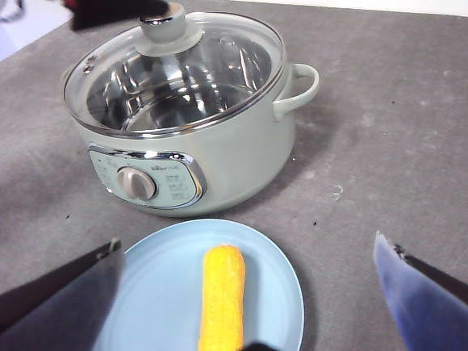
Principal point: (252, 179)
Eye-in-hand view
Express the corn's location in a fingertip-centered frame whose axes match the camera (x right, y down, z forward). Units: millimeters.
(-26, 106, 161)
